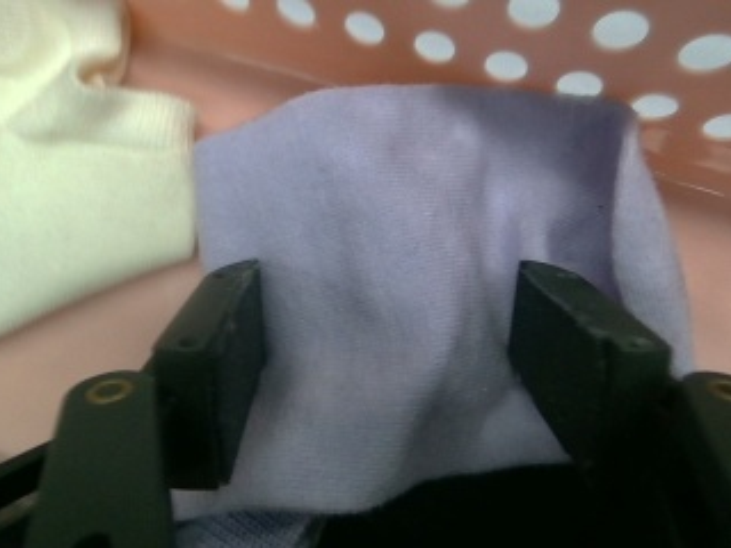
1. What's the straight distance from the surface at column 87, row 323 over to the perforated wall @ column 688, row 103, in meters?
About 0.131 m.
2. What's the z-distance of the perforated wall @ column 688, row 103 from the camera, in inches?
Depth: 3.7 in.
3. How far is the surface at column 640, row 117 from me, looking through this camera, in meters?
0.093 m or so.
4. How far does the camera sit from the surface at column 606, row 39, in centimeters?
8.6 cm or so.
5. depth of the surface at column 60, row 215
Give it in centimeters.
Somewhere near 10.4 cm.
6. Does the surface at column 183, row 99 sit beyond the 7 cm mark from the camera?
Yes.
